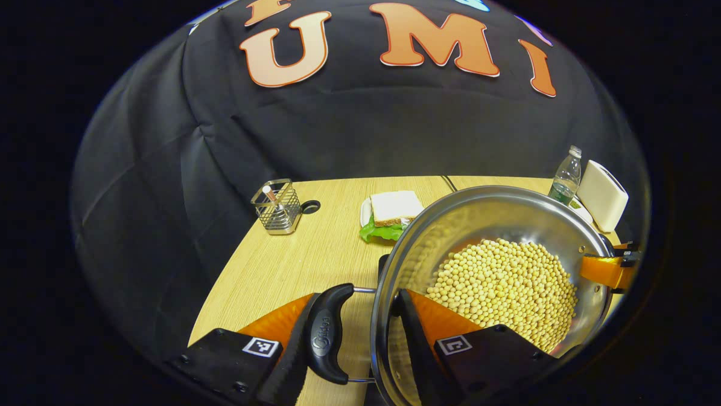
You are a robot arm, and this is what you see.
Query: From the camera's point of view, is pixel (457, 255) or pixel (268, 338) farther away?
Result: pixel (457, 255)
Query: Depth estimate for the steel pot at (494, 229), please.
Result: ~19.4 cm
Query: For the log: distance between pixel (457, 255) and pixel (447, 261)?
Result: ~1.6 cm
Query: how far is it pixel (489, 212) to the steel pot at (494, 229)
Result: ~3.5 cm
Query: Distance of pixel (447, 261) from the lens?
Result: ~18.6 cm
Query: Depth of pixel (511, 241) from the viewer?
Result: ~19.3 cm
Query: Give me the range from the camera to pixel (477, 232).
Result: ~19.4 cm
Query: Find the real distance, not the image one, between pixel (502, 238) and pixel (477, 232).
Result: ~4.9 cm
